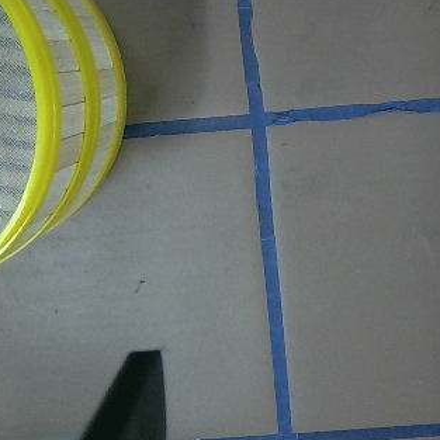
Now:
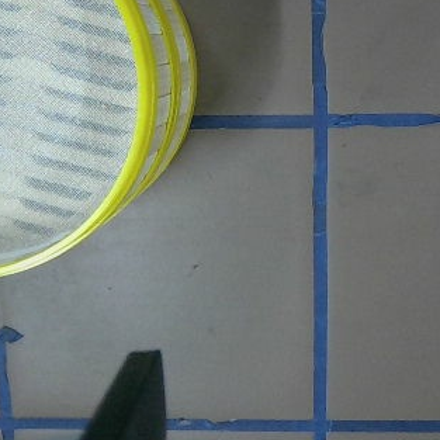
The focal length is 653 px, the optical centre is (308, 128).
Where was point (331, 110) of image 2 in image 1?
[267, 108]
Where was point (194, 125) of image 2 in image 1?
[127, 135]
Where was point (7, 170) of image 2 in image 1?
out of view
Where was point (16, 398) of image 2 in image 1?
out of view
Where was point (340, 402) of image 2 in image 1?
[305, 413]
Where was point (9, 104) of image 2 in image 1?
out of view
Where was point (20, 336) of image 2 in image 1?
out of view
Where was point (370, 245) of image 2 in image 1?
[321, 245]
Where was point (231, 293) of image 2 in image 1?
[181, 306]
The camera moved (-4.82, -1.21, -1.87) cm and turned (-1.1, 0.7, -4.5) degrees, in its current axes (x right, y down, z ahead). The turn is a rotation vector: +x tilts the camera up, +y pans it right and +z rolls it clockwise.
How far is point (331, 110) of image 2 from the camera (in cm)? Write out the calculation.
In image 1: (267, 108)
Lens distortion: small
Corrected for the turn = (267, 108) rotated by (1.1, -0.7, 4.5) degrees = (261, 92)
Shift in x = 261 - 331 = -70 px
Pixels from centre = 261 - 308 = -47 px
Depth = (focal length * move right - pixels from centre * move ahead) / shift = (653 * (-4.82) - (-47) * (-1.87)) / (-70) = (-3147.46 - 87.89) / (-70) = -3235.35 / (-70) = 46.2 cm
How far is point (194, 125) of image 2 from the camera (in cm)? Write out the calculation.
In image 1: (127, 135)
Lens distortion: small
Corrected for the turn = (127, 135) rotated by (1.1, -0.7, 4.5) degrees = (119, 108)
Shift in x = 119 - 194 = -75 px
Pixels from centre = 119 - 308 = -189 px
Depth = (focal length * move right - pixels from centre * move ahead) / shift = (653 * (-4.82) - (-189) * (-1.87)) / (-75) = (-3147.46 - 353.43) / (-75) = -3500.89 / (-75) = 46.7 cm
